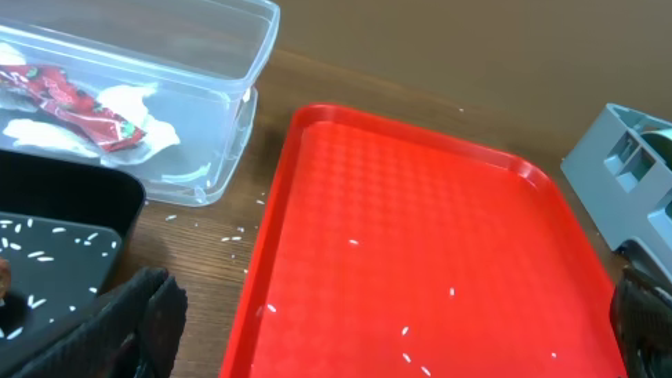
Is 7 in more than the distance from the fingertips to the red tray seen at (429, 276)? Reply YES or NO. Answer: NO.
Along the approach direction, how far must the gripper still advance to reach the black tray seen at (80, 200)? Measure in inches. Tell me briefly. Answer: I'd say 6.0 in.
Tell me whether the black tray seen at (80, 200) is left or right of the end effector. Tell me briefly. Answer: Confirmed: left.
